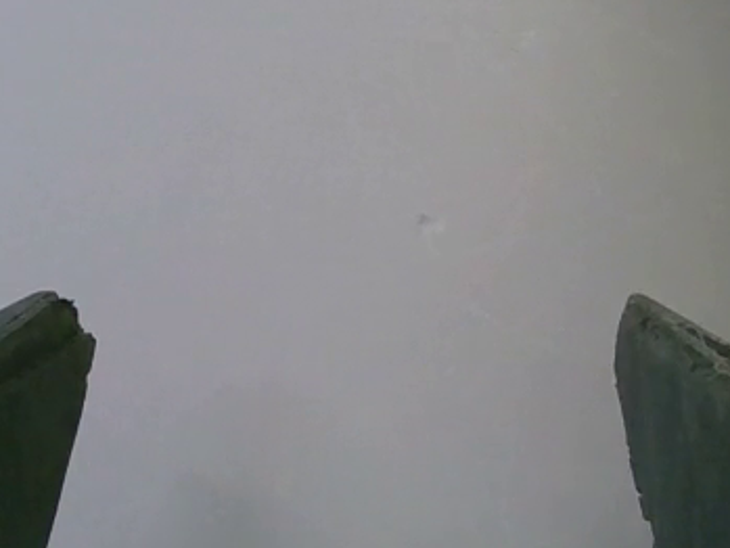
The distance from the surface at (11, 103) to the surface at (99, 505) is 9 centimetres.
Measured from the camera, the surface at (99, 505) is 17 centimetres away.
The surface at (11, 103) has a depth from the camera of 19 centimetres.
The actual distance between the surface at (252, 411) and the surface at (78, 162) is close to 6 centimetres.
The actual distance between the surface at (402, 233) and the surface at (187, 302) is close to 6 centimetres.
